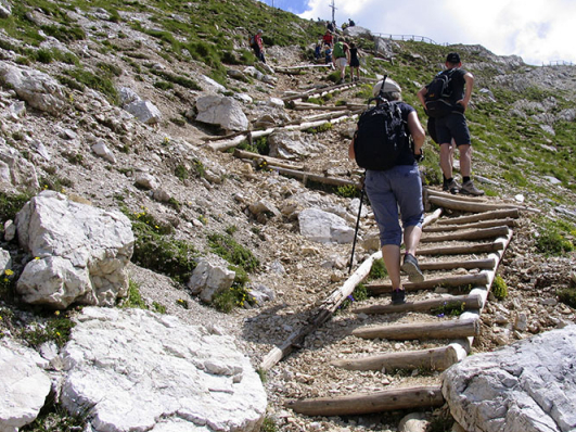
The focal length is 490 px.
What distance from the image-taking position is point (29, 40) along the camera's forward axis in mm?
11846

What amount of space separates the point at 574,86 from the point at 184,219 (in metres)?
62.8

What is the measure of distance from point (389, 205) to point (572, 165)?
17038 millimetres

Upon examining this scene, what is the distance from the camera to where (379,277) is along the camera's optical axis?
753cm

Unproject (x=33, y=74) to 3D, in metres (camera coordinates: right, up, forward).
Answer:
(-4.30, 2.40, 8.80)

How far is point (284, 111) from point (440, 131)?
7.88 m

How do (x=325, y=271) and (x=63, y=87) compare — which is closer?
(x=325, y=271)

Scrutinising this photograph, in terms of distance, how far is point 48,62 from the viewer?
10857 millimetres

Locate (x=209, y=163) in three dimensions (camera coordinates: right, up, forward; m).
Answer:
(-1.60, 1.09, 10.38)

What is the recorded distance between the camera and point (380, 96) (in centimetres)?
634

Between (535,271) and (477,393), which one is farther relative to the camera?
(535,271)

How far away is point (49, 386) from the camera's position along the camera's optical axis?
3829mm

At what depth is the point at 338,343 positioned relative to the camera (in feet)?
19.7

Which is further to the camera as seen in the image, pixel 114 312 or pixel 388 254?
pixel 388 254

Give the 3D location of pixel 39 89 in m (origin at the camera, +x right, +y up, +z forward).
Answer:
(-4.10, 2.10, 8.58)

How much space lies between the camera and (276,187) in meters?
10.8

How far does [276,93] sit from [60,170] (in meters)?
13.8

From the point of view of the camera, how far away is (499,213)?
8.84 m

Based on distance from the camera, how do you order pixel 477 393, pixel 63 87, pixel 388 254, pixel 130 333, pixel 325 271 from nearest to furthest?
pixel 477 393 → pixel 130 333 → pixel 388 254 → pixel 325 271 → pixel 63 87

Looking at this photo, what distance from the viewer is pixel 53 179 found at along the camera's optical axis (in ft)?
22.3

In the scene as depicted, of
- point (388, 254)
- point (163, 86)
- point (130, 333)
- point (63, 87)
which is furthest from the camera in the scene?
point (163, 86)

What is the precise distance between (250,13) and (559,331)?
116ft

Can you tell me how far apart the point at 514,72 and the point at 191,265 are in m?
58.9
